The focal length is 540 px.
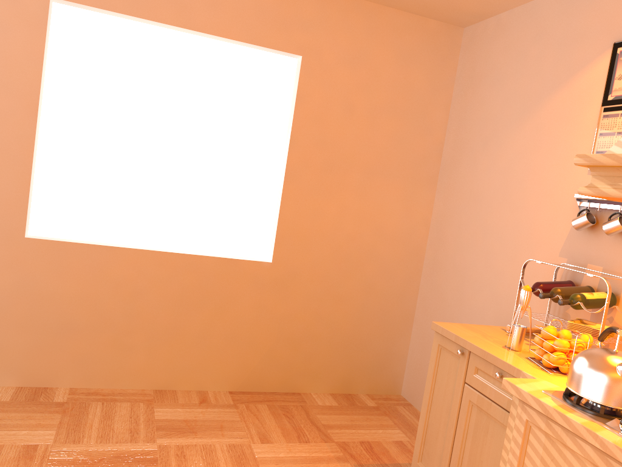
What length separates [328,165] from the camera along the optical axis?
11.9 ft

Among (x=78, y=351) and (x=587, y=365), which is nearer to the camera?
(x=587, y=365)

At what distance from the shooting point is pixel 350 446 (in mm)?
3097

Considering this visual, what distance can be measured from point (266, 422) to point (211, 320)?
2.45 feet

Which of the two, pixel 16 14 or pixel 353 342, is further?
pixel 353 342

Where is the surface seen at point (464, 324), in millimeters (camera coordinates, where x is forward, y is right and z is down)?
(2680, 766, 452)

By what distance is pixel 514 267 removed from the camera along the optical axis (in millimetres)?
3035

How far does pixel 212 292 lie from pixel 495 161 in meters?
1.96

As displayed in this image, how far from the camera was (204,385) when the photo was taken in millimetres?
3563

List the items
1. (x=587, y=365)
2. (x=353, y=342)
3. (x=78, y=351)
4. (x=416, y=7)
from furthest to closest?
(x=353, y=342)
(x=416, y=7)
(x=78, y=351)
(x=587, y=365)

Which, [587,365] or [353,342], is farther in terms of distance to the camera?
[353,342]

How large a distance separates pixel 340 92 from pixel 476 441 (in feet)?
7.55

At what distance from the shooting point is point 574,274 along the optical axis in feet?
8.62

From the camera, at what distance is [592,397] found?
1.65m

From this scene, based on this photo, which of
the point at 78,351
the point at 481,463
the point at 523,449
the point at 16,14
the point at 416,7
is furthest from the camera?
the point at 416,7

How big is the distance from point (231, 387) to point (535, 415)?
2296 mm

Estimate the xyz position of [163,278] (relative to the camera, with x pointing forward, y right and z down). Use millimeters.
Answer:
(3389, -927, 281)

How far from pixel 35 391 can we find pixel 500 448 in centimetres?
260

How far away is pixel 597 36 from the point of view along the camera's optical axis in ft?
8.73

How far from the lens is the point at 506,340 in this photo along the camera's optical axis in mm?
2465

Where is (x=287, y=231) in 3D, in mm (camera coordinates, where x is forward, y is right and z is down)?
(3600, -160, -10)

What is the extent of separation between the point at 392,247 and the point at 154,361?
1.79 meters

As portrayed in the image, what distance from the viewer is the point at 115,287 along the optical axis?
3.31 m
